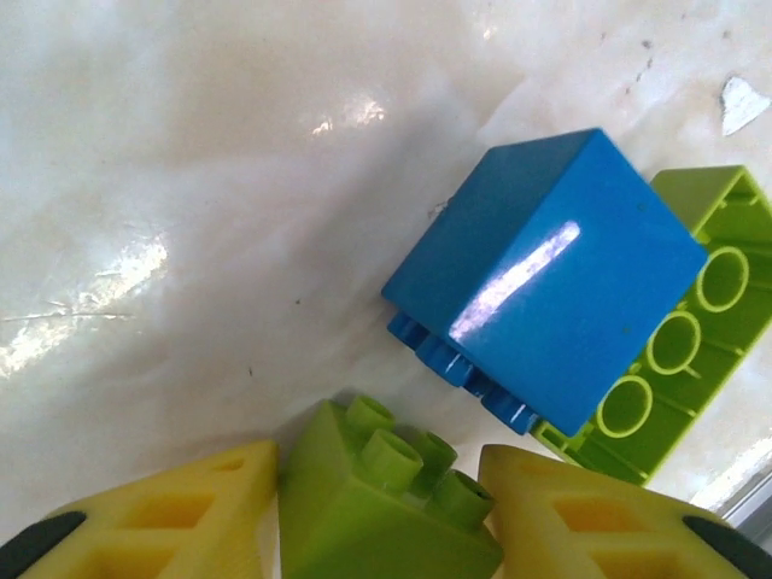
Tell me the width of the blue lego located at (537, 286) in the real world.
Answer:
Approx. 0.043 meters.
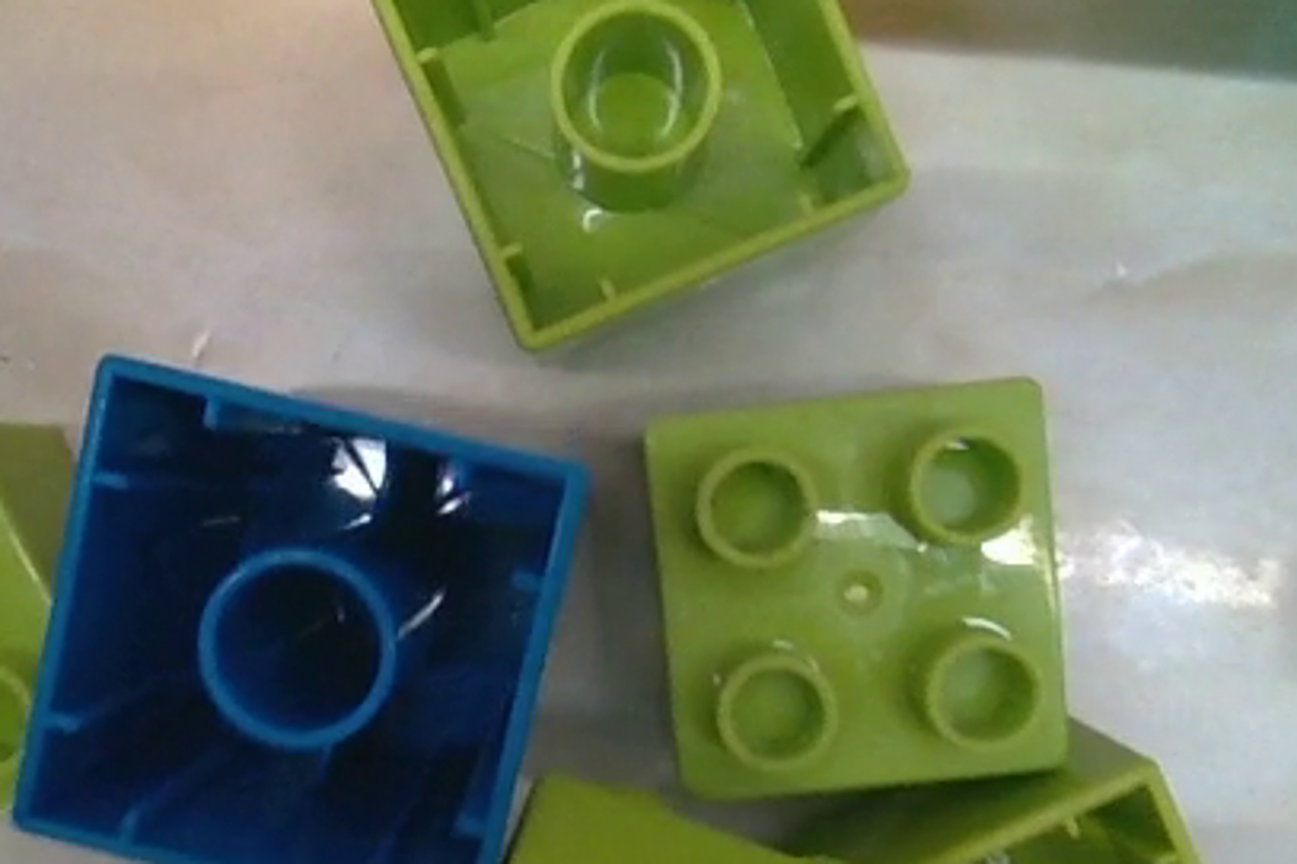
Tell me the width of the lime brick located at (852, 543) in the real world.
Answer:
Approx. 0.031 meters.
